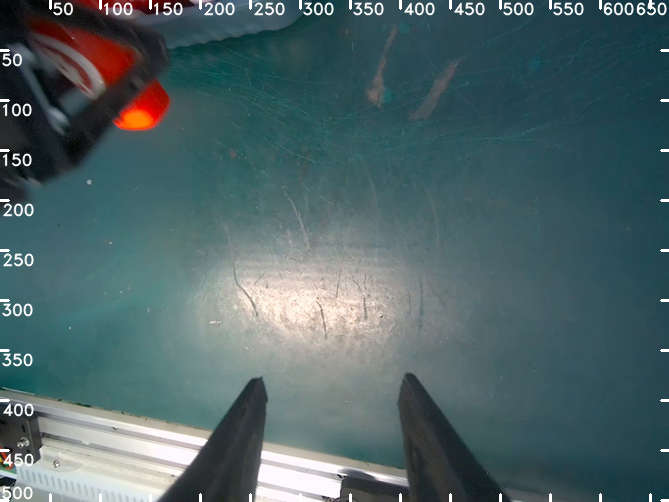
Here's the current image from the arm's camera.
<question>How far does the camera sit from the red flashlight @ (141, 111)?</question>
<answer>15 cm.</answer>
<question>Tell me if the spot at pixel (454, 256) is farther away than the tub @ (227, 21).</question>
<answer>Yes.</answer>
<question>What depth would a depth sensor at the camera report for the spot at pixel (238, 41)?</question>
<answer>23 cm.</answer>
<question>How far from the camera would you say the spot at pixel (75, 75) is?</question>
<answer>11 cm.</answer>
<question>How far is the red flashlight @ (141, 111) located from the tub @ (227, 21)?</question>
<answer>9 cm.</answer>
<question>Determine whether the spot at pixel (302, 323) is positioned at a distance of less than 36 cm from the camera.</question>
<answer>Yes.</answer>
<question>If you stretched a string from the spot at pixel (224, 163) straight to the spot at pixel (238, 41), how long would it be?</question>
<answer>10 cm.</answer>
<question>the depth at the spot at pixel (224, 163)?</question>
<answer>26 cm.</answer>
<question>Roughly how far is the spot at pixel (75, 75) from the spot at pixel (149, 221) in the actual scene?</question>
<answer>20 cm.</answer>
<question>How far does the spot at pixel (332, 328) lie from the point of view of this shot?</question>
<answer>28 cm.</answer>
